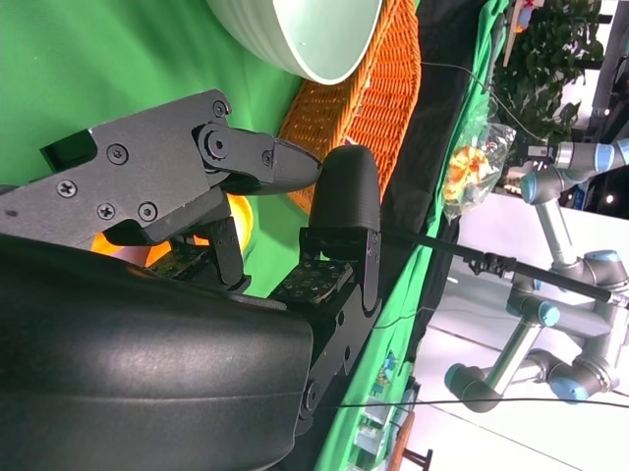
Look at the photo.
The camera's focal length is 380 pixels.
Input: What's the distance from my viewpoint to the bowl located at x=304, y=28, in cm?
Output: 31.8
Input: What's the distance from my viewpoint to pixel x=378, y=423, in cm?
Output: 83.7
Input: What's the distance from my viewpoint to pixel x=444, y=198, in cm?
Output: 101.5
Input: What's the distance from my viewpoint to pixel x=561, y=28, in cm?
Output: 368.1
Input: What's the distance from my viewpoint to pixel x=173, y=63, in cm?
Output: 26.8
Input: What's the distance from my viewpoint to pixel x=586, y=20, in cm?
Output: 362.4
